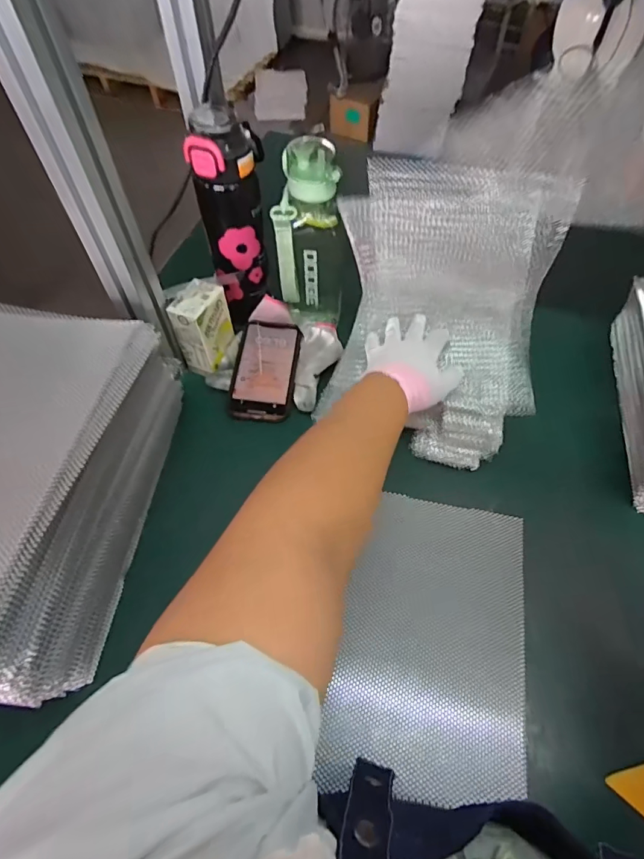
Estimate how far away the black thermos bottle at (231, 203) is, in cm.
55.2
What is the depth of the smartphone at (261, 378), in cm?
60.5
